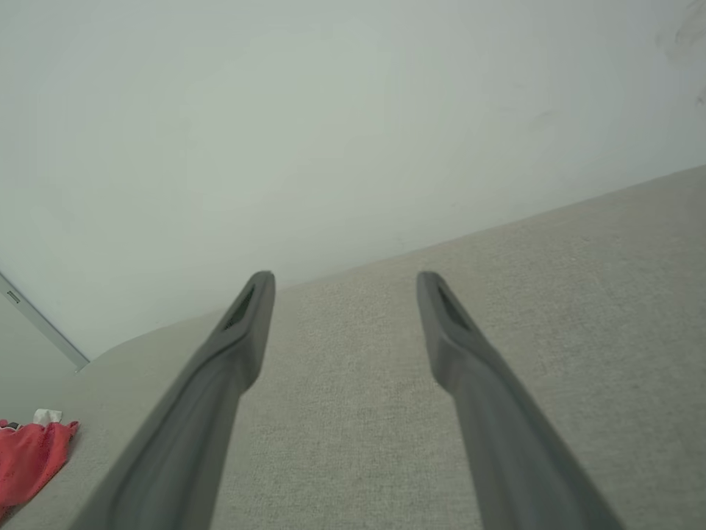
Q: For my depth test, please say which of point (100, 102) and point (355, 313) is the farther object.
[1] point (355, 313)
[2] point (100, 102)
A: [2]
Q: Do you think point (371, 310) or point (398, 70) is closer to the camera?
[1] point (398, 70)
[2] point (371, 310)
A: [2]
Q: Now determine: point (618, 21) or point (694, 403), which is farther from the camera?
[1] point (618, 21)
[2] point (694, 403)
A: [1]
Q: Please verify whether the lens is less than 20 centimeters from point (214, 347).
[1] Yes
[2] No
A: [1]
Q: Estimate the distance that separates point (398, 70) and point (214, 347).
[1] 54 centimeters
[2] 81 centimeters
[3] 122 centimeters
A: [1]
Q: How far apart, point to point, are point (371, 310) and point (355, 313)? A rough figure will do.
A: 2 centimeters
